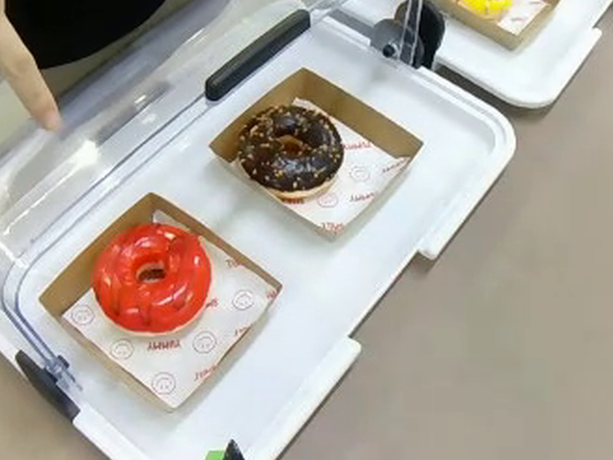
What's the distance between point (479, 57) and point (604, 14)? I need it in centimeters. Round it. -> around 23 cm
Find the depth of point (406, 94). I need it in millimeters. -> around 647 mm
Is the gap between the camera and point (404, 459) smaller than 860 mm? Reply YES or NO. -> YES
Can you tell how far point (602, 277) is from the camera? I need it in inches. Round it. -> around 22 in
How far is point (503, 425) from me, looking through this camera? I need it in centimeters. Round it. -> around 49 cm
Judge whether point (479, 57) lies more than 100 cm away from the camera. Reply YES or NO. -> NO
